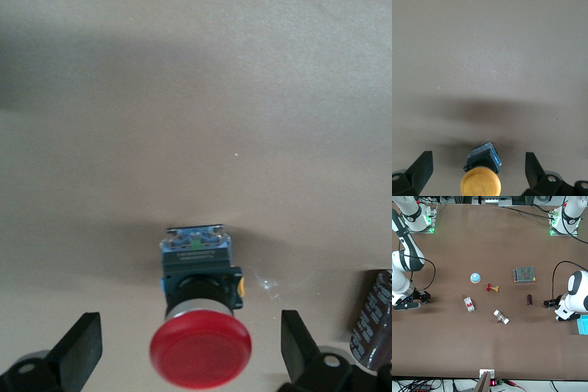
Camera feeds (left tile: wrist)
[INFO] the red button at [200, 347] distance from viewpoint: 11 cm
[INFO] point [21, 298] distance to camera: 20 cm
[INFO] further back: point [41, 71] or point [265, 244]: Point [265, 244]
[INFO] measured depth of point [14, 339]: 21 cm
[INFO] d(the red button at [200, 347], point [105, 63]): 13 cm
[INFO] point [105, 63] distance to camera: 14 cm
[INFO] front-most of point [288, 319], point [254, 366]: Point [288, 319]
